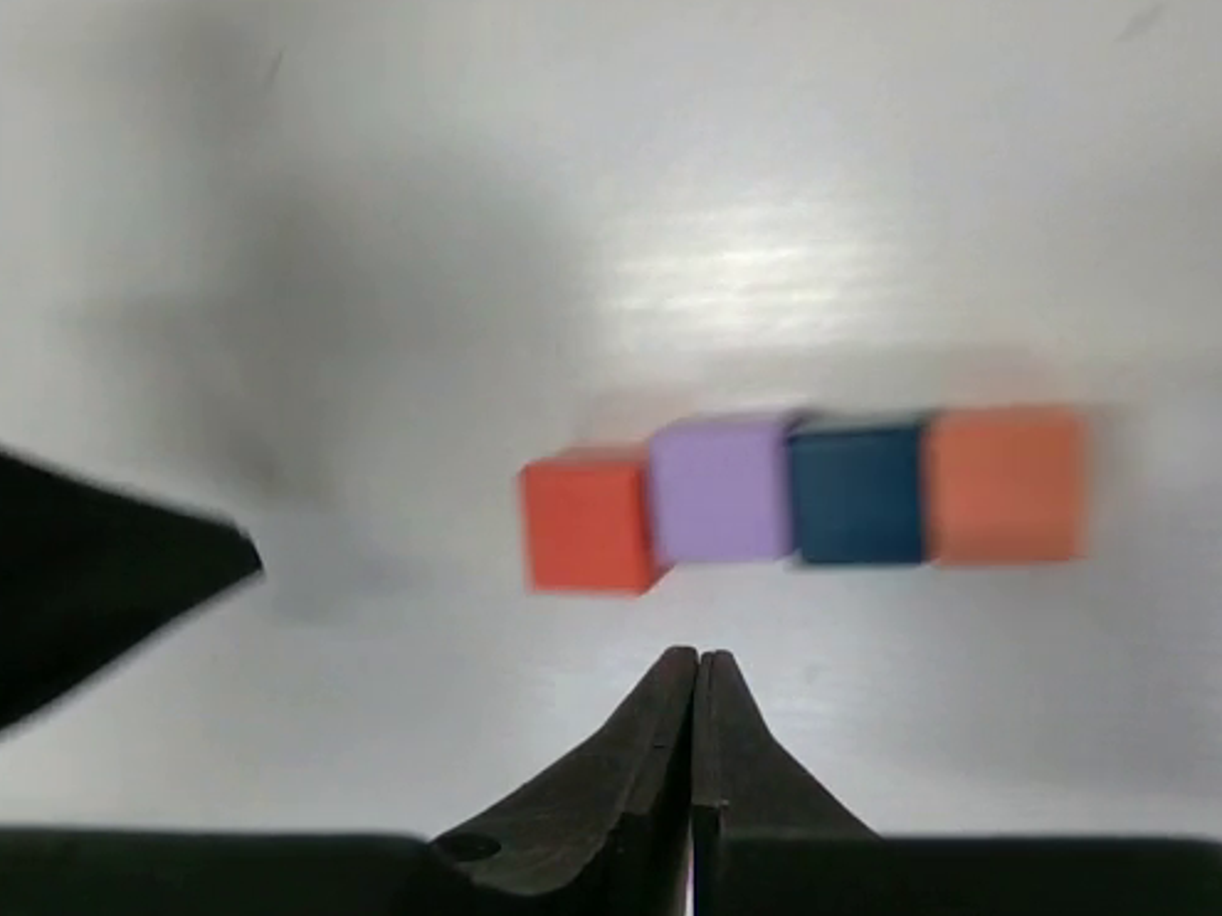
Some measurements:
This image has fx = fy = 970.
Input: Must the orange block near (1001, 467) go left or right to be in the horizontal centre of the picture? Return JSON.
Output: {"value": "left"}
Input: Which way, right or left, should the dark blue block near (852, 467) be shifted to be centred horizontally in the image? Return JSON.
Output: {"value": "left"}
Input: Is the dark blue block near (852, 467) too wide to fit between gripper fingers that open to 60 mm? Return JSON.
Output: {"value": false}
